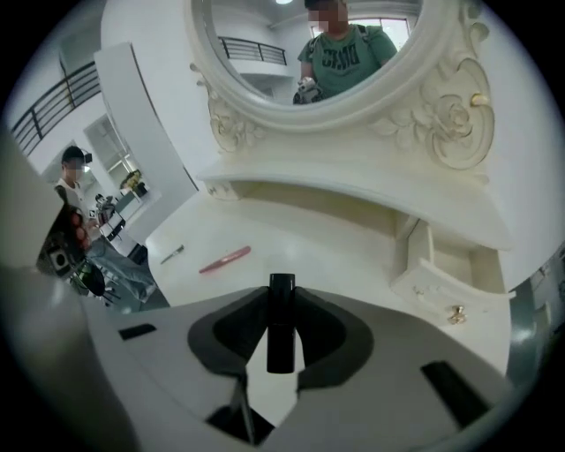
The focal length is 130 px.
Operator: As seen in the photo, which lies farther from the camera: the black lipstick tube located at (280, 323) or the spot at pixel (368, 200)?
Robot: The spot at pixel (368, 200)
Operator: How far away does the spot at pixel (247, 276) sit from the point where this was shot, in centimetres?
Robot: 20.3 centimetres
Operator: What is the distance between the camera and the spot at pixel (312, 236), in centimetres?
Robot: 22.8 centimetres
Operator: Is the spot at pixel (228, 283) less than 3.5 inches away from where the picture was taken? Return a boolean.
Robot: False
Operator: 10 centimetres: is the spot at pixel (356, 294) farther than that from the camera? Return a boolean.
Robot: True
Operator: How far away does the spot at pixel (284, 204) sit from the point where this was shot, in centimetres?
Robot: 30.7 centimetres
